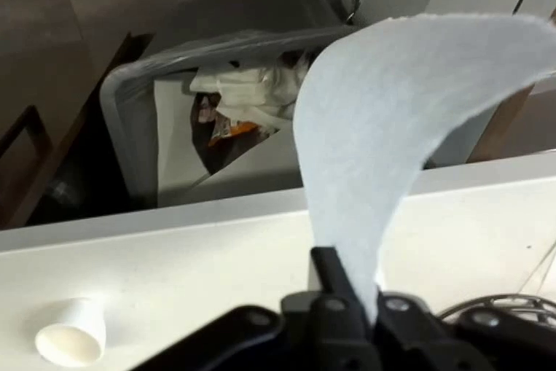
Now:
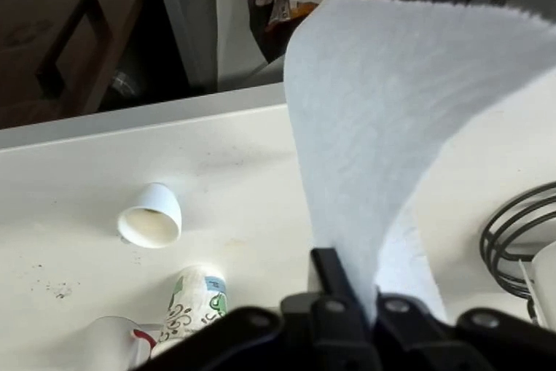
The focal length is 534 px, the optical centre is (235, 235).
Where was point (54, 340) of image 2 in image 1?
out of view
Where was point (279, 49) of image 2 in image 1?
[222, 161]
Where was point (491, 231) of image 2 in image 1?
hidden
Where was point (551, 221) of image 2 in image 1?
hidden
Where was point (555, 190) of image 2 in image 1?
[476, 307]
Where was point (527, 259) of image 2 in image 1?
out of view
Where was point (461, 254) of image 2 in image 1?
hidden
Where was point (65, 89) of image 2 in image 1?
out of view
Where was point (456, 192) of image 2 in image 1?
hidden
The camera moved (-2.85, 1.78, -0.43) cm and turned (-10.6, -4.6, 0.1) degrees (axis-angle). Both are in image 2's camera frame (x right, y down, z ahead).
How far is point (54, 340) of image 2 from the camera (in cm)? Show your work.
In image 1: out of view, so can't triangulate
Estimated depth ≈ 80.8 cm
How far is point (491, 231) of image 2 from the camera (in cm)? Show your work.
In image 1: hidden, so can't triangulate
Estimated depth ≈ 55.8 cm
